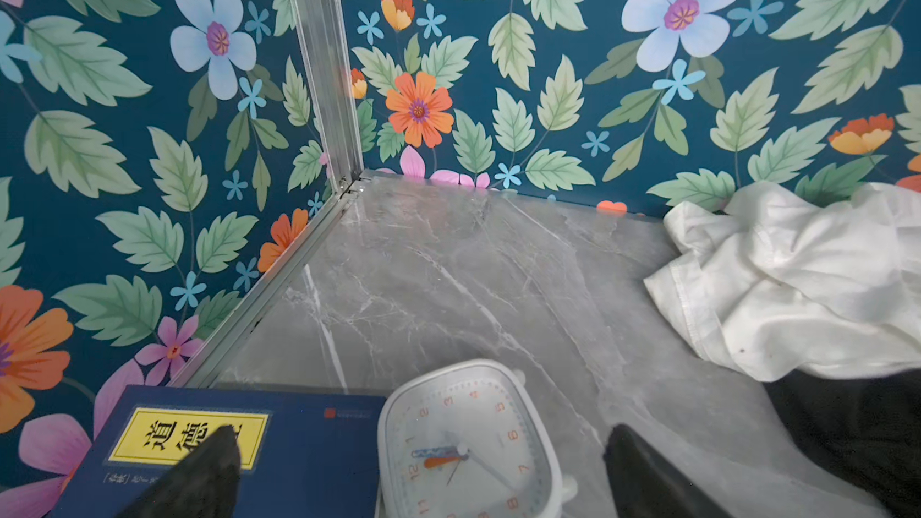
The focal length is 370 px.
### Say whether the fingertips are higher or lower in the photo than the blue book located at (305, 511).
The fingertips are higher in the photo.

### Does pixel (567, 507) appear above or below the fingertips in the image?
Pixel (567, 507) appears below the fingertips in the image.

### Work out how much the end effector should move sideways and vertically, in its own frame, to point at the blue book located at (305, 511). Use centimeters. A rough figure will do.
Move the gripper 7 cm left and 13 cm down.

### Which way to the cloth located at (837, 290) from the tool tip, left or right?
Going by the photo, right.

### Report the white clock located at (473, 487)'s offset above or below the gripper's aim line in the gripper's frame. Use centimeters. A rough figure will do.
It's 11 cm down.

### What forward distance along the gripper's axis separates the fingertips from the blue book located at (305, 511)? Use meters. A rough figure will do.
Roughly 0.06 m ahead of the tips.

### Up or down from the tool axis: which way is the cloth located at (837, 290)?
For pointing at the cloth located at (837, 290), the required vertical shift in the gripper's own frame is down.

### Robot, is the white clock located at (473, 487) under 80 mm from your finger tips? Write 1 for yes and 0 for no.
0

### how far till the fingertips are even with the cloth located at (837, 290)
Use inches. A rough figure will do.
Approximately 6 in.

